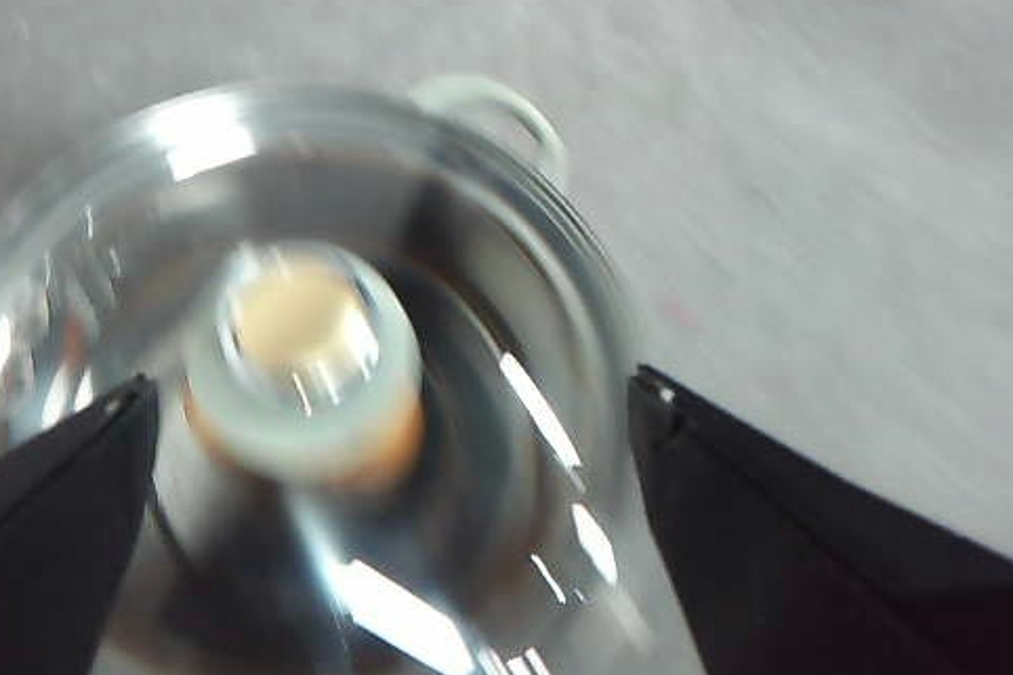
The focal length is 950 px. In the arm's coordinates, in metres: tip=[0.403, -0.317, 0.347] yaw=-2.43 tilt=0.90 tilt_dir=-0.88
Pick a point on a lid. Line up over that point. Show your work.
Lid: at (366, 297)
Spot straight below the gripper: (377, 665)
Offset right in the image ≈ -0.006 m
Offset up in the image ≈ 0.082 m
Image right, in the arm's axes = (cos(yaw), sin(yaw)) = (cos(-2.43), sin(-2.43)) = (-0.757, -0.653)
Image up, in the arm's axes = (-sin(yaw), cos(yaw)) = (0.653, -0.757)
Move = offset right · image right + offset up · image up = -0.006 · (-0.757, -0.653) + 0.082 · (0.653, -0.757) = (0.058, -0.058) m
Goal = tip + move = (0.403, -0.317) + (0.058, -0.058) = (0.461, -0.375) m
Length of the move = √(0.058² + (-0.058)²) = 0.082 m
Lined up to begin with (within 0.02 m)? 0.082 ≥ 0.02, so no
